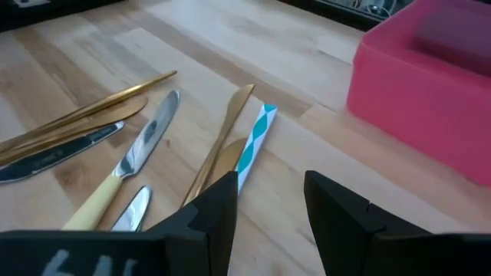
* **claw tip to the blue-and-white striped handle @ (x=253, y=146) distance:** 3.5 inches
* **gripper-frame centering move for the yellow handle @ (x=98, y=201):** left 4.4 inches and down 1.6 inches
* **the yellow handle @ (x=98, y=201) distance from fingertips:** 5.0 inches
